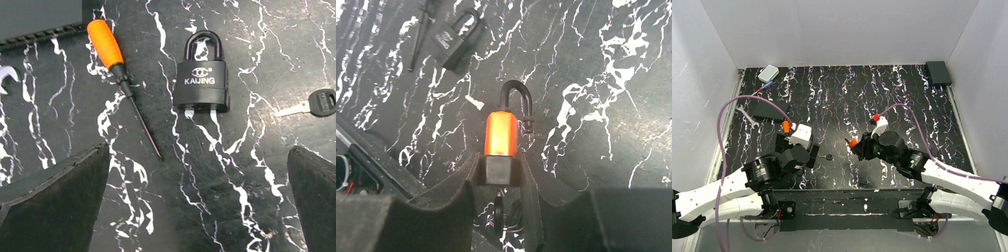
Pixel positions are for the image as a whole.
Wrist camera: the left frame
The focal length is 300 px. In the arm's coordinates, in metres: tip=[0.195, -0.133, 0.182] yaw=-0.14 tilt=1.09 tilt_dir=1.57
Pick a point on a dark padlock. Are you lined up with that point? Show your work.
Dark padlock: pixel (203, 81)
Where the gripper would land if lowered straight down: (242, 164)
Error right in the image ≈ -0.034 m
Error up in the image ≈ 0.082 m
Image right, in the arm's axes = (cos(yaw), sin(yaw)) = (cos(-0.14), sin(-0.14)) = (0.990, -0.140)
Image up, in the arm's axes = (-sin(yaw), cos(yaw)) = (0.140, 0.990)
Move = error right × image right + error up × image up = -0.034 × (0.990, -0.140) + 0.082 × (0.140, 0.990) = (-0.022, 0.086) m
Target = tip + move = (0.195, -0.133) + (-0.022, 0.086) = (0.173, -0.047) m
Distance to move = √((-0.022)² + 0.086²) = 0.089 m
Lined up (within 0.02 m)? 0.089 ≥ 0.02, so no
